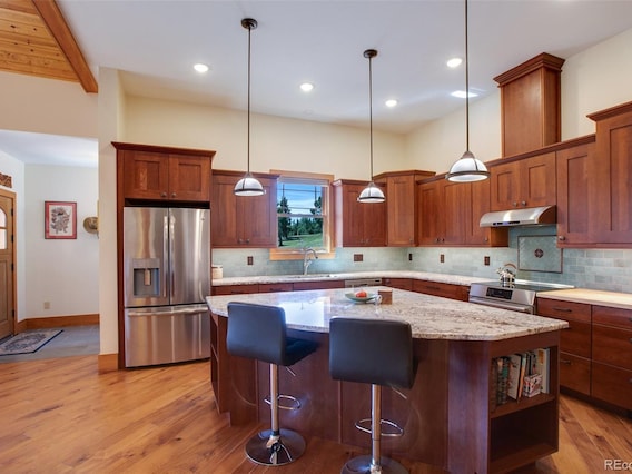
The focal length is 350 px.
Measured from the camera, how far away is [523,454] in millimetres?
1932

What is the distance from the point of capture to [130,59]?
352 centimetres

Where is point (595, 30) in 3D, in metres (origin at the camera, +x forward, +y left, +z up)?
(3.05, -2.49, 1.83)

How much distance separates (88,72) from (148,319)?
270 centimetres

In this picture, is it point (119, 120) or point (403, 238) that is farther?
point (403, 238)

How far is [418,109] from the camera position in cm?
484

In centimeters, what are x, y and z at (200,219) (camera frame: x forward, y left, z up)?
(396, 131, 20)

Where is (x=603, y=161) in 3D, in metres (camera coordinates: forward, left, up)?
(2.87, -2.41, 0.63)

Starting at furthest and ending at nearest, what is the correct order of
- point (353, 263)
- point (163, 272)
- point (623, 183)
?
point (353, 263) → point (163, 272) → point (623, 183)

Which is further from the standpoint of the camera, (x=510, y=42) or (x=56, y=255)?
(x=56, y=255)

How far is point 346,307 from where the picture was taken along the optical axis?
7.92ft

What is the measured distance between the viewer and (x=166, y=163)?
12.8 ft

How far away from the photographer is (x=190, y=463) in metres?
2.16

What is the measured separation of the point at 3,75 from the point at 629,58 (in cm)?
627

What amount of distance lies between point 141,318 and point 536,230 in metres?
4.39

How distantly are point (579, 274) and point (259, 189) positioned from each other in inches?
126

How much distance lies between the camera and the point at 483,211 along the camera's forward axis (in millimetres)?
4099

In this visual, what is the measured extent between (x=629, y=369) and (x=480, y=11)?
117 inches

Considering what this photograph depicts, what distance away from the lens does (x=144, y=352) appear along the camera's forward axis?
3.77 meters

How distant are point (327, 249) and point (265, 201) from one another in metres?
1.31

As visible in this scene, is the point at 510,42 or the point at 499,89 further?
the point at 499,89

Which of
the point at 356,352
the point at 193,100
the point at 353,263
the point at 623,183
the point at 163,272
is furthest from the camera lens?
the point at 353,263

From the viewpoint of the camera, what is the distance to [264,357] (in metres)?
2.03
